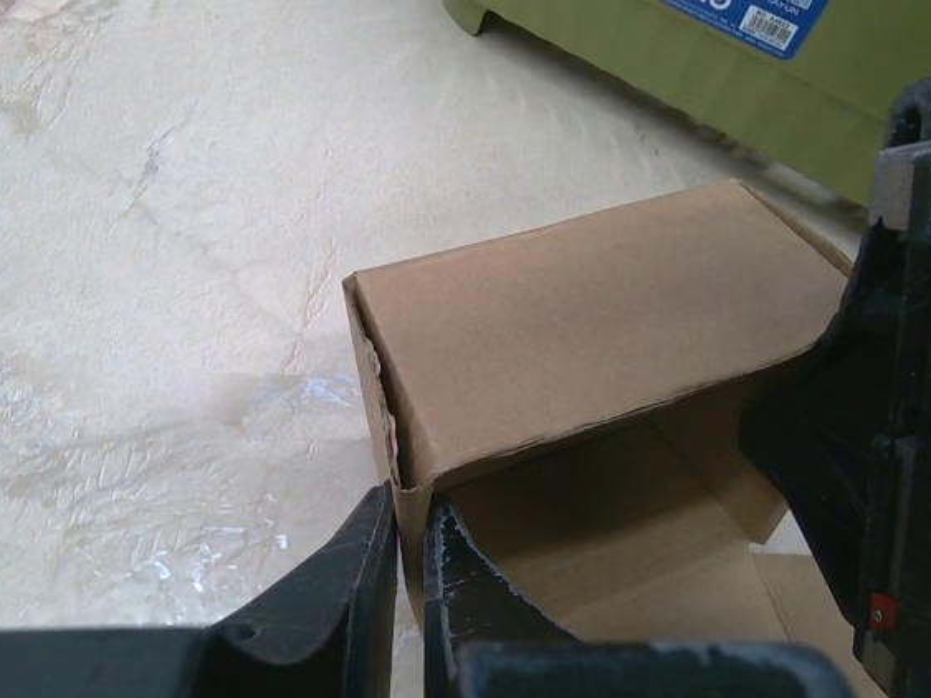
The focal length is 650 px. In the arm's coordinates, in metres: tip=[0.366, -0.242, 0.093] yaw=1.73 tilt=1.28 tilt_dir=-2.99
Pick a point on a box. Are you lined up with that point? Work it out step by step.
Box: pixel (561, 376)
Going straight down, the gripper lands at: (413, 508)
Gap right in the picture: about 0.029 m
Gap up in the picture: about 0.019 m
Picture right, in the arm's axes = (cos(yaw), sin(yaw)) = (cos(1.73), sin(1.73)) = (-0.159, 0.987)
Picture up, in the arm's axes = (-sin(yaw), cos(yaw)) = (-0.987, -0.159)
Move = gap right * picture right + gap up * picture up = 0.029 * (-0.159, 0.987) + 0.019 * (-0.987, -0.159) = (-0.023, 0.026) m
Goal = tip + move = (0.366, -0.242) + (-0.023, 0.026) = (0.343, -0.216) m
Distance to move = sqrt((-0.023)^2 + 0.026^2) = 0.035 m
Lined up (within 0.02 m)? 0.035 >= 0.02, so no
